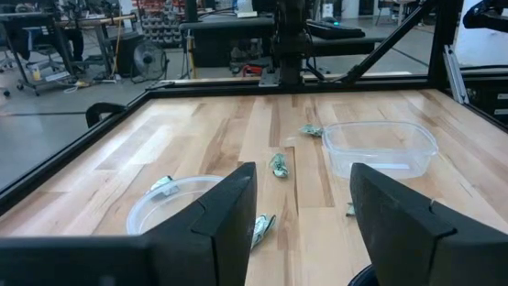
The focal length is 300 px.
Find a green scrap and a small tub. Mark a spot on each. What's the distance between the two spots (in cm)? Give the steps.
Green scrap: pixel (278, 161), depth: about 42.4 cm
Small tub: pixel (394, 147), depth: about 46.4 cm
Offset in the image plane: about 18.3 cm
Depth offset = 46.4 - 42.4 = 4.0 cm
Distance = sqrt(offset in the image plane^2 + depth offset^2) = sqrt(18.3^2 + 4.0^2) = 18.7 cm
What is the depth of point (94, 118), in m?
0.615
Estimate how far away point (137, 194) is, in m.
0.379
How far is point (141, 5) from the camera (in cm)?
342.1
